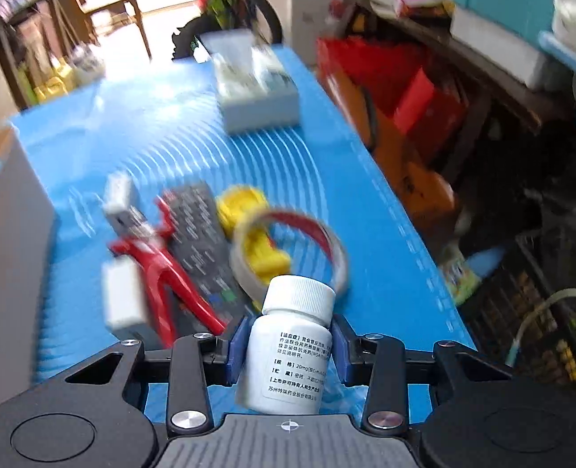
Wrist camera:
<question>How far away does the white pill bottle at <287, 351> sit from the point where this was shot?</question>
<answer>0.114 m</answer>
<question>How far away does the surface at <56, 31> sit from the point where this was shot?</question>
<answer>1.252 m</answer>
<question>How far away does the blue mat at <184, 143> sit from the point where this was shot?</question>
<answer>0.370 m</answer>
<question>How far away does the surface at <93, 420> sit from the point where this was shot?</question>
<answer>0.050 m</answer>
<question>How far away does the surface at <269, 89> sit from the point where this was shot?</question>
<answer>0.345 m</answer>
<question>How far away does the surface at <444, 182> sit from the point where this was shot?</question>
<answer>0.699 m</answer>
